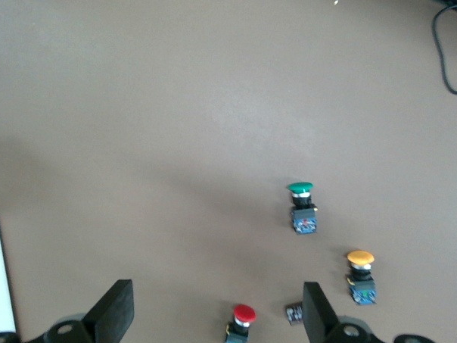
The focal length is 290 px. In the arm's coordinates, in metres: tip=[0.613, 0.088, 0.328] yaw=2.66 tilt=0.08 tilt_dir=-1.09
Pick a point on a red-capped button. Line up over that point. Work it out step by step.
Red-capped button: at (244, 313)
Where the gripper would land: (244, 204)
Offset right in the image ≈ -0.003 m
Offset up in the image ≈ -0.180 m
Image right, in the arm's axes = (cos(yaw), sin(yaw)) = (cos(2.66), sin(2.66)) = (-0.886, 0.463)
Image up, in the arm's axes = (-sin(yaw), cos(yaw)) = (-0.463, -0.886)
Move = offset right * image right + offset up * image up = -0.003 * (-0.886, 0.463) + (-0.180) * (-0.463, -0.886) = (0.086, 0.158) m
Target = tip + move = (0.613, 0.088) + (0.086, 0.158) = (0.699, 0.246) m
Distance to move = sqrt(0.086^2 + 0.158^2) = 0.180 m
Lined up before moving (within 0.02 m)? 0.180 >= 0.02, so no
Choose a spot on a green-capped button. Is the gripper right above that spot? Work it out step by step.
Green-capped button: at (303, 187)
Where the gripper would land: (244, 204)
Offset right in the image ≈ 0.091 m
Offset up in the image ≈ 0.031 m
Image right, in the arm's axes = (cos(yaw), sin(yaw)) = (cos(2.66), sin(2.66)) = (-0.886, 0.463)
Image up, in the arm's axes = (-sin(yaw), cos(yaw)) = (-0.463, -0.886)
Move = offset right * image right + offset up * image up = 0.091 * (-0.886, 0.463) + 0.031 * (-0.463, -0.886) = (-0.095, 0.015) m
Target = tip + move = (0.613, 0.088) + (-0.095, 0.015) = (0.518, 0.103) m
Distance to move = sqrt((-0.095)^2 + 0.015^2) = 0.096 m
Lined up (within 0.02 m)? 0.096 >= 0.02, so no
